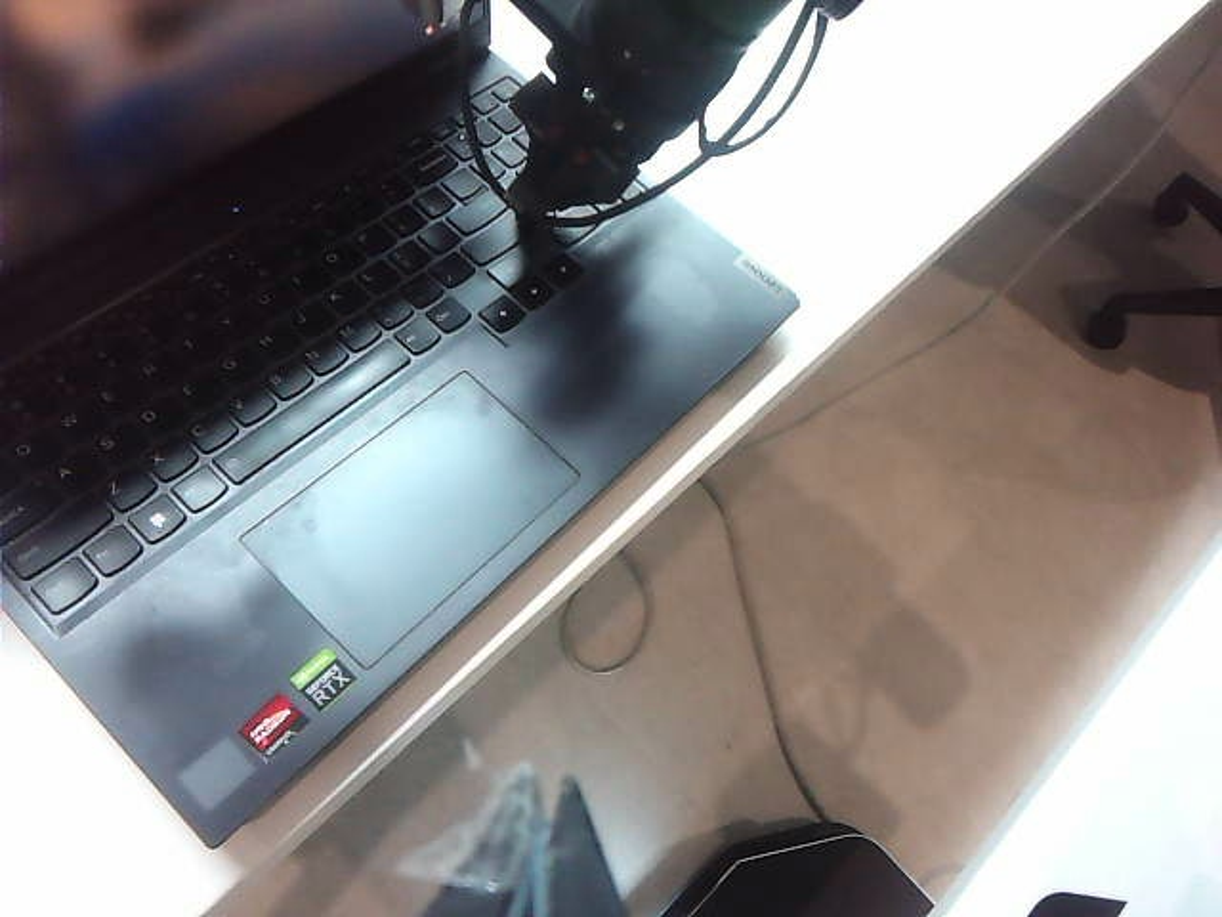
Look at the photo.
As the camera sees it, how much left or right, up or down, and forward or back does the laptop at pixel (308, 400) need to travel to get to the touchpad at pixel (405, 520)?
Right by 4.7 centimeters, down by 5.2 centimeters and back by 1.8 centimeters

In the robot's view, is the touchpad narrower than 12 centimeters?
Yes

